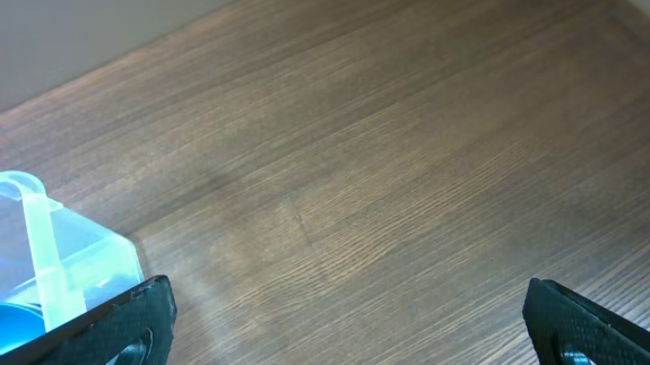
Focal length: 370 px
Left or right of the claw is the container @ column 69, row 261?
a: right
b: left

b

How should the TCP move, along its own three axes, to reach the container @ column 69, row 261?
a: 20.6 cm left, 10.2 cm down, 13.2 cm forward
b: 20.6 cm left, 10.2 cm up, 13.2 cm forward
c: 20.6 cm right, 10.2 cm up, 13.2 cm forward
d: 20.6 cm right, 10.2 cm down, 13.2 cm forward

a

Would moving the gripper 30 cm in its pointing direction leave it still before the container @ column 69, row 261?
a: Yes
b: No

b

